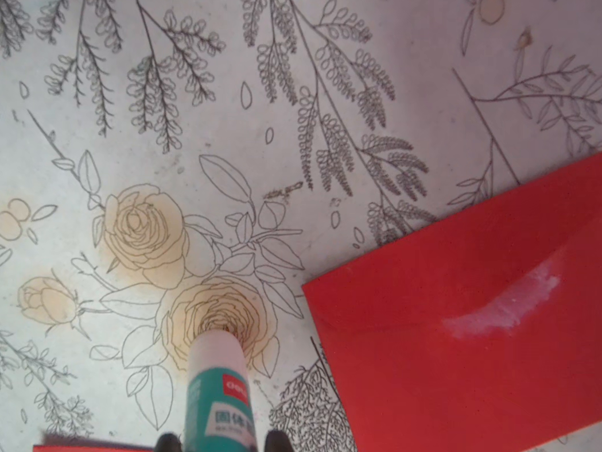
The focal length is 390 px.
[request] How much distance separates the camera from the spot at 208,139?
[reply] Its depth is about 11.0 centimetres.
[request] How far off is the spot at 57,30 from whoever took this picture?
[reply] The camera is 9.1 centimetres from the spot at 57,30.
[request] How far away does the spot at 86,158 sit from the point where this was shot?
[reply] Close to 10.2 centimetres.
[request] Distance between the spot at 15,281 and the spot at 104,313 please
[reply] Close to 2.9 centimetres.
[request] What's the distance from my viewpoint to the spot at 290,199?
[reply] That's 12.4 centimetres.
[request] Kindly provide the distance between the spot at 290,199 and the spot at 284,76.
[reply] Close to 3.4 centimetres.
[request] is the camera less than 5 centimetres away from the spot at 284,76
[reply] no
